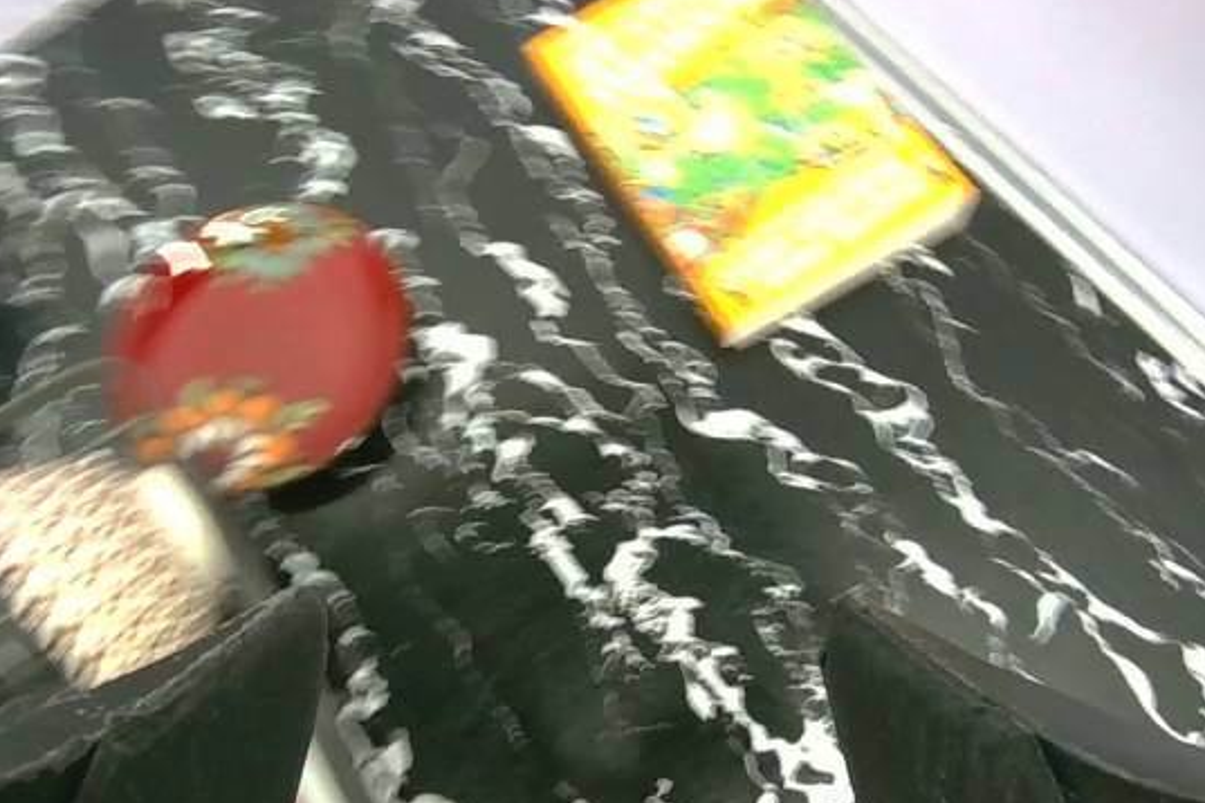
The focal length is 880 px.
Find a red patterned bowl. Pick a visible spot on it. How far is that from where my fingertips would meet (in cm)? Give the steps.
Where the fingertips would meet: at (565, 615), depth: about 14.9 cm
Red patterned bowl: at (265, 321), depth: about 44.9 cm
Forward = object depth - fingertip depth = 44.9 - 14.9 = 30.0 cm
Right of the fingertips: about -15.7 cm
Down from the fingertips: about -11.1 cm
Total distance = sqrt(forward^2 + right^2 + down^2) = sqrt(30.0^2 + (-15.7)^2 + (-11.1)^2) = 35.6 cm
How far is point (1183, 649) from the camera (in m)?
0.361
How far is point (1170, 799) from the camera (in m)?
0.063
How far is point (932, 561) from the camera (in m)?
0.383
